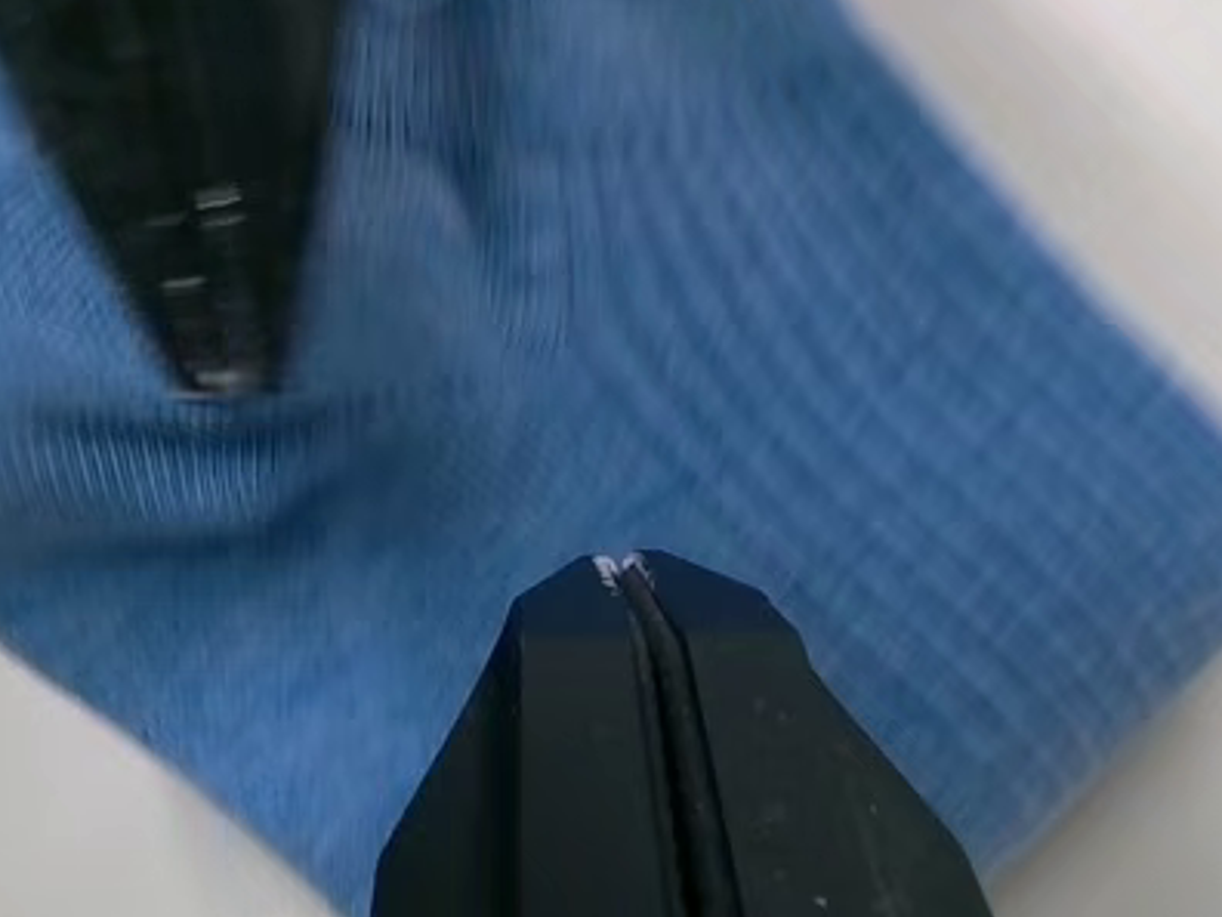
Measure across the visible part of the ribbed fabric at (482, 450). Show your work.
Actual size: about 10.3 cm
Endpoints: (144, 741), (909, 84)
Size in pixels = sqrt((909 - 144)^2 + (741 - 84)^2) = 1008 px
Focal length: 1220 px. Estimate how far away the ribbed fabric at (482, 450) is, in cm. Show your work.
Distance = focal length * actual size / size in pixels = 1220 * 10.3 / 1008 = 12.5 cm
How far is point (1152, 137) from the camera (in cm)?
13.6
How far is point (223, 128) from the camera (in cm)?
7.8
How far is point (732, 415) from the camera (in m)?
0.12
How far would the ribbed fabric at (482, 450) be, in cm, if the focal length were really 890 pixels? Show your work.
Distance = focal length * actual size / size in pixels = 890 * 10.3 / 1008 = 9.1 cm
